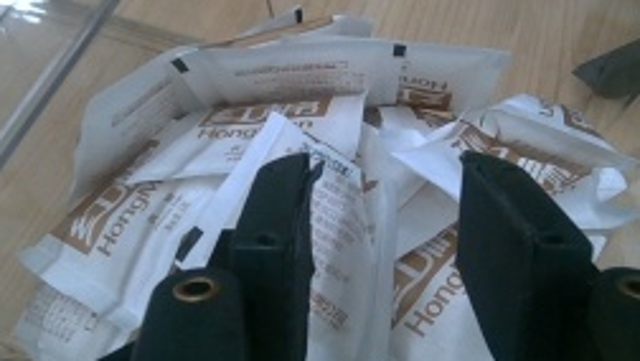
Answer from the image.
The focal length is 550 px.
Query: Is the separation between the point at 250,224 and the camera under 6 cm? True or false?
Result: false
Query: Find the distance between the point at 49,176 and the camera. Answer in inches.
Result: 9.2 in.
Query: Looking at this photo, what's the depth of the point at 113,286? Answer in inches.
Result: It's 6.0 in away.
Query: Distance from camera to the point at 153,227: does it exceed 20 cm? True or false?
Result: false
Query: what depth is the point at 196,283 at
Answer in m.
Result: It's about 0.071 m away.
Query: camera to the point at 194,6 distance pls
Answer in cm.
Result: 26.4 cm.
